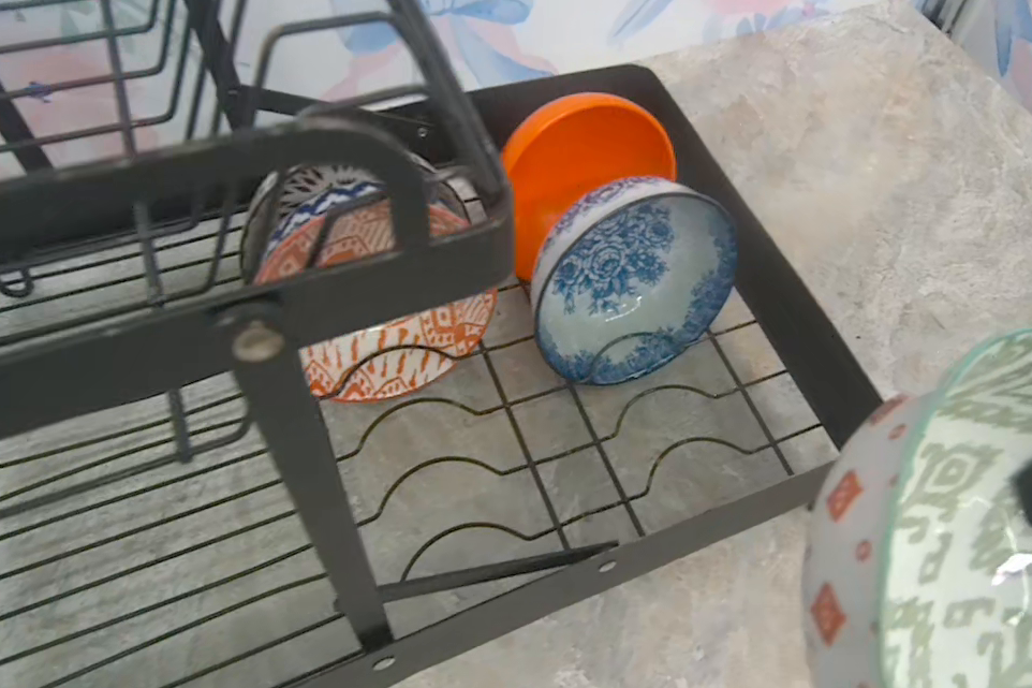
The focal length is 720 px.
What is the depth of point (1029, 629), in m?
0.192
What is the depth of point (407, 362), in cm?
39.2
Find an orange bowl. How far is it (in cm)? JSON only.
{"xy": [588, 141], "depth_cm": 39.5}
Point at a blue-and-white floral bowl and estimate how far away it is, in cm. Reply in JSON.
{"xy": [631, 284], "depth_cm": 41.8}
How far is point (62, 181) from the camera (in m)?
0.095
